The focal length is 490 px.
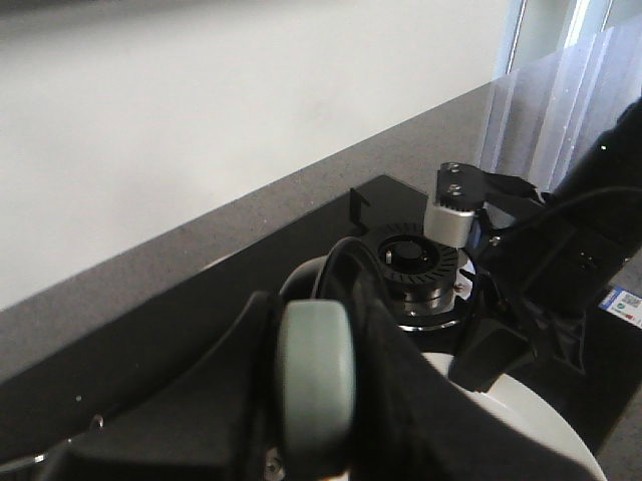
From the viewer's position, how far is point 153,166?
0.598 m

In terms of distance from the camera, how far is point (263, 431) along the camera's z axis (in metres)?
0.083

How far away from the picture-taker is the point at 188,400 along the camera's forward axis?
73 millimetres

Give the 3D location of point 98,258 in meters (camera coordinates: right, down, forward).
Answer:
(-0.272, 0.049, 0.603)

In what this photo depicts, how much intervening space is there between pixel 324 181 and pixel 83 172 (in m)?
0.350

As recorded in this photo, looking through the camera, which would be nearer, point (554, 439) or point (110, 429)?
point (110, 429)

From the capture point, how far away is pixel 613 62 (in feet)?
3.995

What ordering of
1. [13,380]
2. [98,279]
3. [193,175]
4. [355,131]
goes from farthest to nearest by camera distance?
[355,131] > [193,175] > [98,279] > [13,380]

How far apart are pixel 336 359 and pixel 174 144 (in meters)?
0.556

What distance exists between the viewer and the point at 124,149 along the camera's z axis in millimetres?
561

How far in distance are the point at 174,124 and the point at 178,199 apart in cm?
10.5

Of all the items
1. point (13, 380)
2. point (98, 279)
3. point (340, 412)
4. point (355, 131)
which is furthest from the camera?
point (355, 131)

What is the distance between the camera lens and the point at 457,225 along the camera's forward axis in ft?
0.885

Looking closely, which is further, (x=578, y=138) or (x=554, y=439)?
(x=578, y=138)

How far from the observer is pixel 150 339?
1.679 ft

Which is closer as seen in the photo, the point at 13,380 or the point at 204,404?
the point at 204,404

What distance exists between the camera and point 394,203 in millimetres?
711

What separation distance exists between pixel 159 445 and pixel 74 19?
50.4 centimetres

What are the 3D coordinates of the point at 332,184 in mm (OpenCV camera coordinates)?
(17, -52, 761)

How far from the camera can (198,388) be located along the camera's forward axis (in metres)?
0.078

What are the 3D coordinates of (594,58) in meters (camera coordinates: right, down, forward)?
(0.686, -0.402, 1.249)

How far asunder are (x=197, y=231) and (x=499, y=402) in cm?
44.3

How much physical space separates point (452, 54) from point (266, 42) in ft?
1.483
